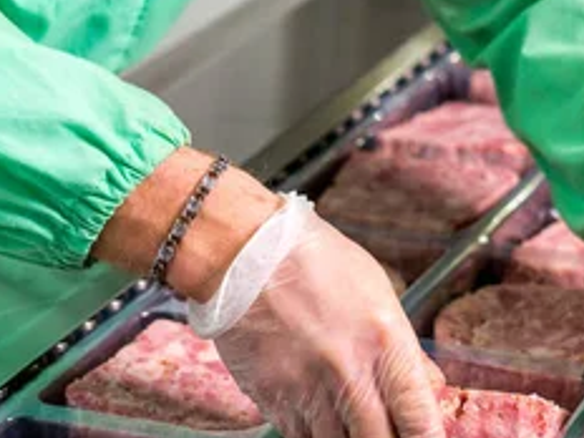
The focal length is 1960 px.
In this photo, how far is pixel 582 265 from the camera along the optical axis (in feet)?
7.28

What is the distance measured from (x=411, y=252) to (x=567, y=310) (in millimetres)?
242

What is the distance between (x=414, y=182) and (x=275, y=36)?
0.54 m

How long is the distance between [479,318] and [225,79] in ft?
2.46

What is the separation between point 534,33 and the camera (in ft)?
7.16

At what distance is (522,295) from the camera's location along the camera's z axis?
2168mm

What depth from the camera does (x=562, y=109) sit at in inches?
84.7

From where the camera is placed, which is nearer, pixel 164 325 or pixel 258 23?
pixel 164 325

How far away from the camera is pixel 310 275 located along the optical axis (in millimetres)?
1791

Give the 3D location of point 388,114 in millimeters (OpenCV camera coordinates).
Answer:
(131, -140, 2646)

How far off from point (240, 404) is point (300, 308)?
19 centimetres

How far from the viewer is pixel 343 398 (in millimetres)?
1789

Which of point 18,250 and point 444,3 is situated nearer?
point 18,250

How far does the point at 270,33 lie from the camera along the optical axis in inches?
114

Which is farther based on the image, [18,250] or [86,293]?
[86,293]

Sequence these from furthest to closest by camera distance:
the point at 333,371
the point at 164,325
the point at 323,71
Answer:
the point at 323,71 > the point at 164,325 > the point at 333,371

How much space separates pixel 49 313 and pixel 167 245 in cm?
38

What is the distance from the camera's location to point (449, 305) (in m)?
2.15

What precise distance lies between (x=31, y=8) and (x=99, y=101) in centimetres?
50

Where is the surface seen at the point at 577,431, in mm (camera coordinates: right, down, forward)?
(271, 202, 1843)

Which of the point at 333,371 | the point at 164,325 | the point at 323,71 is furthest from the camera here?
the point at 323,71

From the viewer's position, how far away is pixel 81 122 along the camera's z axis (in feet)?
5.59

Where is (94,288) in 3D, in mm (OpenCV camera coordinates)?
(-216, 76, 2157)
